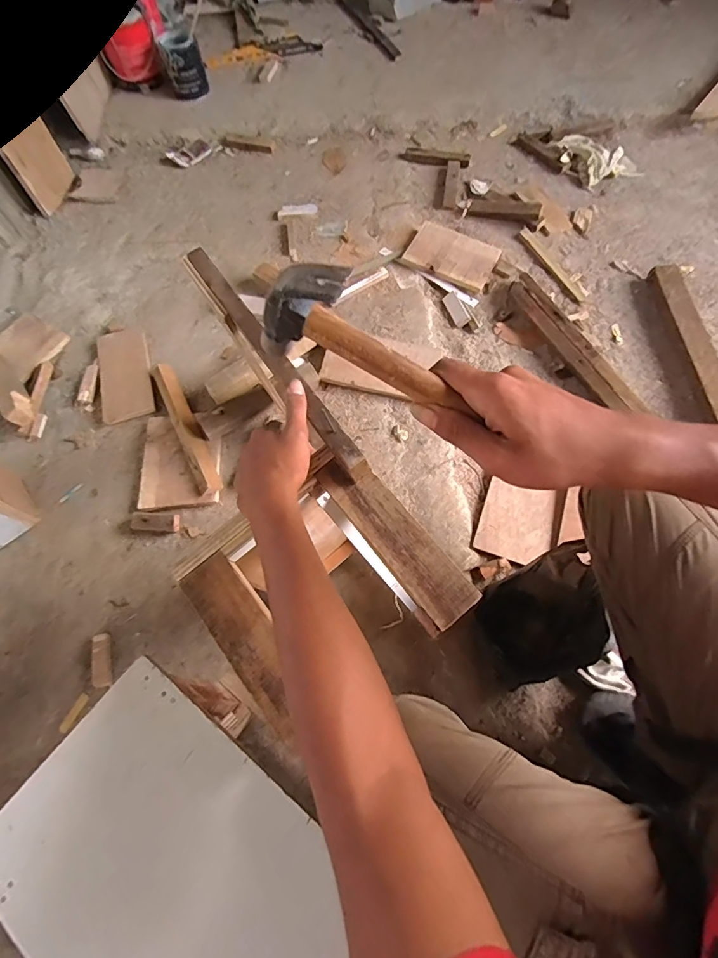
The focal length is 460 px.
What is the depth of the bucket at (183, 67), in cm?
129.2
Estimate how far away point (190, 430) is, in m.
0.89
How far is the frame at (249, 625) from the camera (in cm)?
44.4
